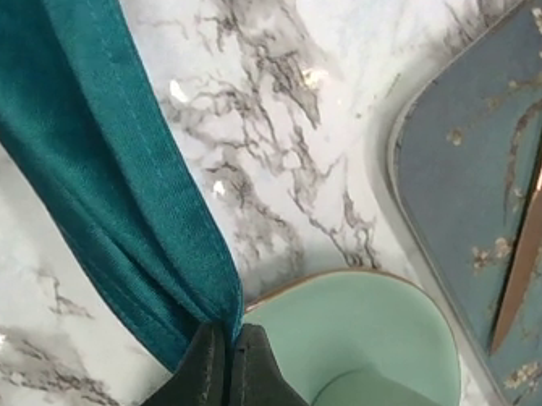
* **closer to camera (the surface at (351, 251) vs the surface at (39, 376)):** the surface at (39, 376)
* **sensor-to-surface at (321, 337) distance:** 13.3 inches
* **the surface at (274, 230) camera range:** 12.7 inches
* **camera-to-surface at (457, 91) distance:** 13.6 inches
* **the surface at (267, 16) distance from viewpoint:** 11.5 inches
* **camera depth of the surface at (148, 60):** 10.7 inches
